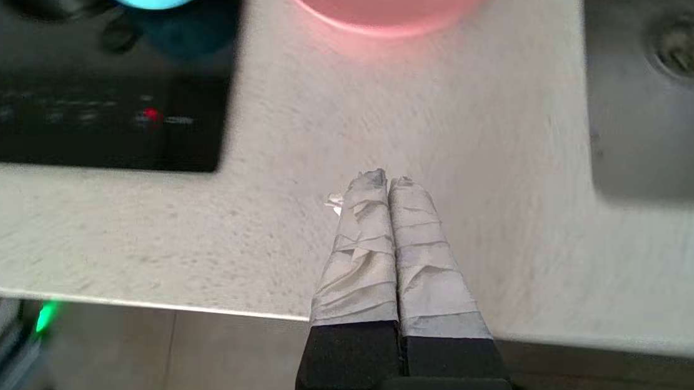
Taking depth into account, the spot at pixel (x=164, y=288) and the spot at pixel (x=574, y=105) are 14.0 inches apart.
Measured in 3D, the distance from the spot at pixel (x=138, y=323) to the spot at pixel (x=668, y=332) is 47.9 inches.
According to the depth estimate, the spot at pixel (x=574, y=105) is 13.3 inches from the camera.
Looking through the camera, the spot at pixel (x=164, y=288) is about 11.8 inches away.
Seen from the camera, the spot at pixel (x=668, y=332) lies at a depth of 10.9 inches.
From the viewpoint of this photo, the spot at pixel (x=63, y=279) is 12.0 inches away.
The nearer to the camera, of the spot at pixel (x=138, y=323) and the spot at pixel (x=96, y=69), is the spot at pixel (x=96, y=69).
